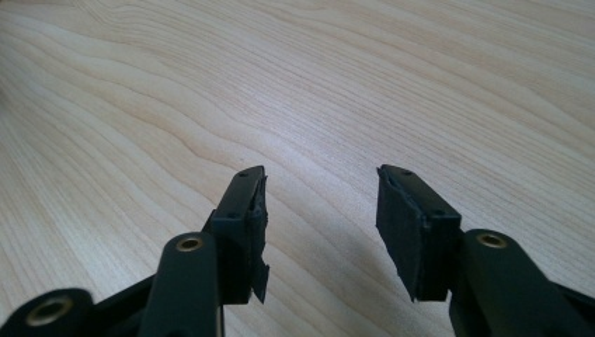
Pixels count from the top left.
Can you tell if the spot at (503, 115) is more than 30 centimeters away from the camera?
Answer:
No.
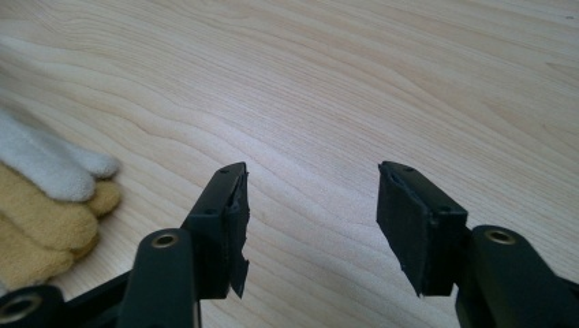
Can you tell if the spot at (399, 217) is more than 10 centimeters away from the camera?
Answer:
No.
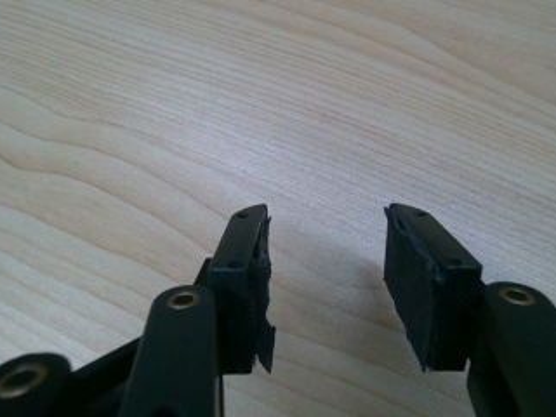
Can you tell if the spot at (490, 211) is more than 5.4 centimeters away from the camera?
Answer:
Yes.
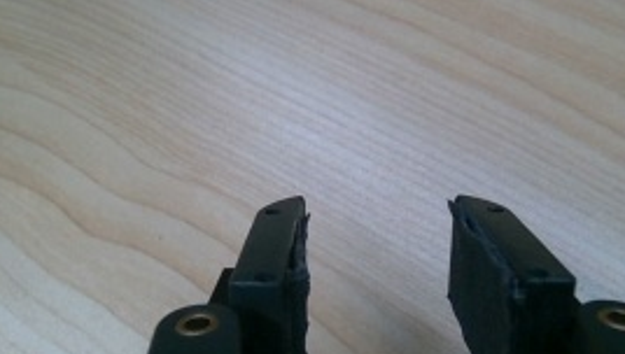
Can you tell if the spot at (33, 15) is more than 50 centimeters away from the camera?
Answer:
No.
